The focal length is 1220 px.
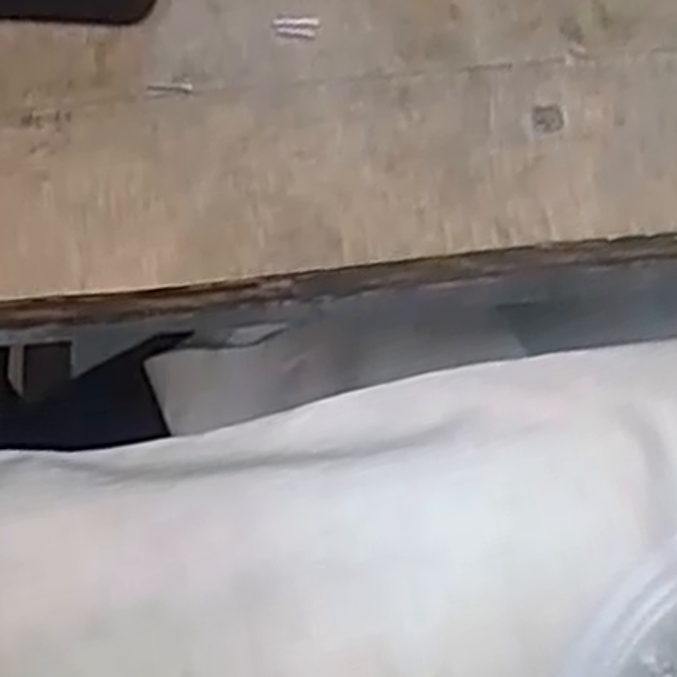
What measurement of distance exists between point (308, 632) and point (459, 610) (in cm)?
3.3

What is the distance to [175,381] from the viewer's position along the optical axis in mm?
406

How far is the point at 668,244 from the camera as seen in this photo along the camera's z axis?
28.7 centimetres

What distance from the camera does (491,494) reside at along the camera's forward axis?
29.0 cm

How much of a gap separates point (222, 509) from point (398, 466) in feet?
0.143

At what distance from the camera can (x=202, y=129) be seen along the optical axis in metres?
0.295

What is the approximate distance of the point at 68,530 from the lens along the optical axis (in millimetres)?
282

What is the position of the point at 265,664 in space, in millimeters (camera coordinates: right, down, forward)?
(-16, 70, 262)

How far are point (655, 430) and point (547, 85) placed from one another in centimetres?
8.7

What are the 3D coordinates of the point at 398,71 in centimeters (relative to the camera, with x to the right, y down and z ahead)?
(1.5, -6.6, 30.4)

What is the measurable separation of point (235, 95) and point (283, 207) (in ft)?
0.118

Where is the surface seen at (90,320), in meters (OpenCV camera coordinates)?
(-0.058, -0.004, 0.283)

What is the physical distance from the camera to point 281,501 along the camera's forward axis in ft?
0.942

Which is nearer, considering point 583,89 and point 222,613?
point 222,613

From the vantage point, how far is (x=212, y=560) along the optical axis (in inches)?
10.90

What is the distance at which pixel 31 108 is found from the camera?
0.296 metres

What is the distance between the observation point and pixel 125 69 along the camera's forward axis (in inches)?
11.90

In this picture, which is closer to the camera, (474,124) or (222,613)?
(222,613)

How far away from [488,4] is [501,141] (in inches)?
1.68

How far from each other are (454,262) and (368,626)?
0.277 ft
